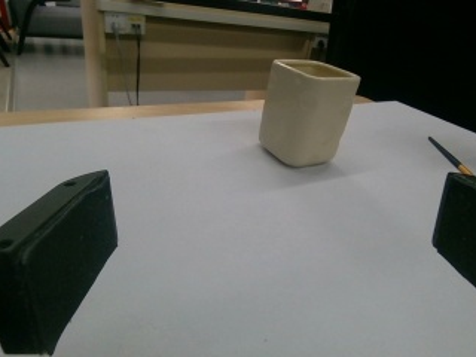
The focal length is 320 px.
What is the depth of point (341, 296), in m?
0.230
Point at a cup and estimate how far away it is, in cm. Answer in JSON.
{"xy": [311, 88], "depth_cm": 33.0}
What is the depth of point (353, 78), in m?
0.350
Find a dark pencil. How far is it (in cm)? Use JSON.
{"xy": [444, 152], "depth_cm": 49.7}
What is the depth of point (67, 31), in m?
3.261
